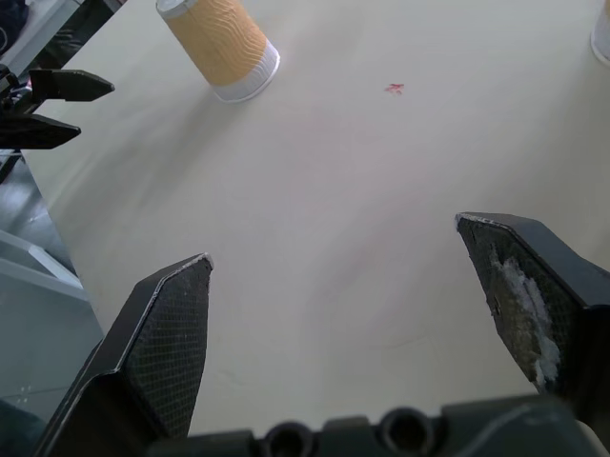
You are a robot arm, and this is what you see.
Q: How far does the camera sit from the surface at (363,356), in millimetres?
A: The surface at (363,356) has a depth from the camera of 176 millimetres.
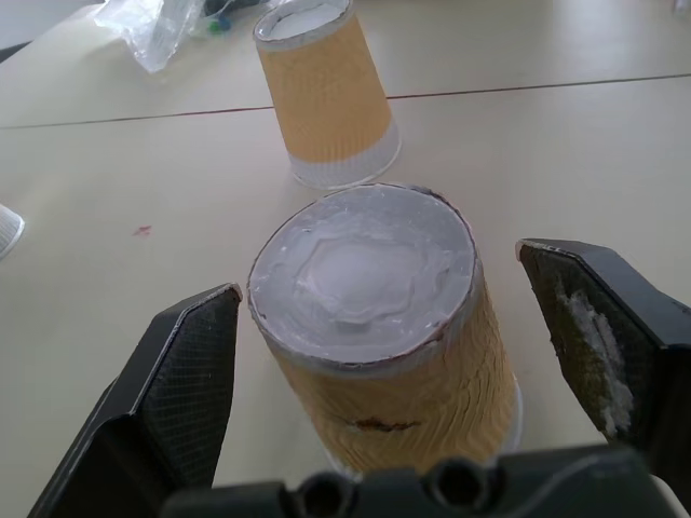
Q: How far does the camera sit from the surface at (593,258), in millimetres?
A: The surface at (593,258) has a depth from the camera of 76 millimetres.
